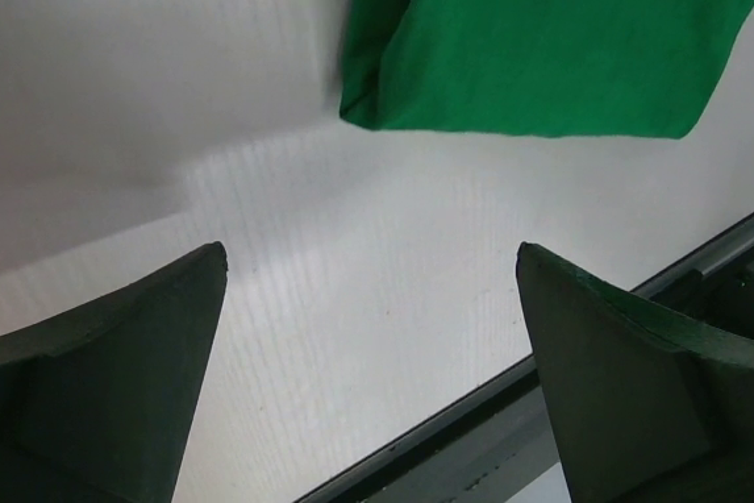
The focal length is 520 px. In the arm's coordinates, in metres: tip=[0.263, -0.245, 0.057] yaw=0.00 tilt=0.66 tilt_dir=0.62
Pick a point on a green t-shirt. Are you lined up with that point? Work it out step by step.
Green t-shirt: pixel (557, 3)
Going straight down, the gripper lands at: (298, 189)
Error right in the picture ≈ 0.099 m
Error up in the picture ≈ 0.057 m
Picture right, in the arm's axes = (cos(yaw), sin(yaw)) = (cos(0.00), sin(0.00)) = (1.000, 0.000)
Picture up, in the arm's axes = (-sin(yaw), cos(yaw)) = (0.000, 1.000)
Move = error right × picture right + error up × picture up = 0.099 × (1.000, 0.000) + 0.057 × (0.000, 1.000) = (0.099, 0.057) m
New position = tip + move = (0.263, -0.245) + (0.099, 0.057) = (0.362, -0.188) m
Length of the move = √(0.099² + 0.057²) = 0.114 m
Lined up (within 0.02 m)? 0.114 ≥ 0.02, so no
